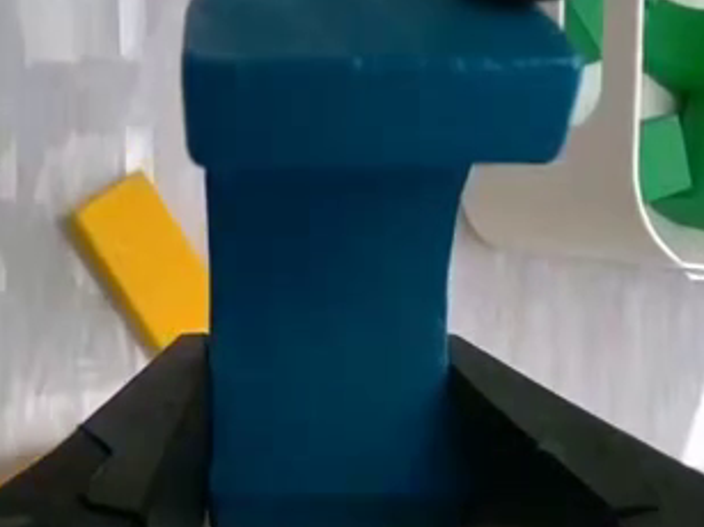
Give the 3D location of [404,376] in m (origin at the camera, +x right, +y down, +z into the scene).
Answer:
(0.005, 0.013, 0.085)

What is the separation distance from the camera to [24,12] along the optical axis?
0.205m

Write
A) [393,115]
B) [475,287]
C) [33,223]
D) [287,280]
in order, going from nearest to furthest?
[393,115]
[287,280]
[33,223]
[475,287]

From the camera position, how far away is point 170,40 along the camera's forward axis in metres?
0.229

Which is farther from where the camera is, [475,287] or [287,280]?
[475,287]

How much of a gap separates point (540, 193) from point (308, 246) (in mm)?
178

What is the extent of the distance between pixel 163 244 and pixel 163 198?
21 mm

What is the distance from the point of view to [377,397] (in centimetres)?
8.5

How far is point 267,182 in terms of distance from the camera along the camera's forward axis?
0.076 metres

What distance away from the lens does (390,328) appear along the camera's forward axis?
0.274ft

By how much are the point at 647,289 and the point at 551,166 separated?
0.398ft

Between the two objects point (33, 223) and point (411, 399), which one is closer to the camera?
point (411, 399)

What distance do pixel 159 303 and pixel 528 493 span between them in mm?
154

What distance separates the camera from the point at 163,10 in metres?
0.227

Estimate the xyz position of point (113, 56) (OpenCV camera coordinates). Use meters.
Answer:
(-0.073, -0.063, 0.219)

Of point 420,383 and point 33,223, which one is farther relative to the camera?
point 33,223

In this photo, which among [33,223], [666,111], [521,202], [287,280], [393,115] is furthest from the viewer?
[666,111]

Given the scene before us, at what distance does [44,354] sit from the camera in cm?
20.8

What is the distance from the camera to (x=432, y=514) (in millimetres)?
89

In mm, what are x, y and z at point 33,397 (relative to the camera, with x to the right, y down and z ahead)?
(-92, 39, 206)

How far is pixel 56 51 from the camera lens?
0.210 metres

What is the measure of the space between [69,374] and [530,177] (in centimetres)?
15.5

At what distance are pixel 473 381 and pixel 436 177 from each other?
0.086ft
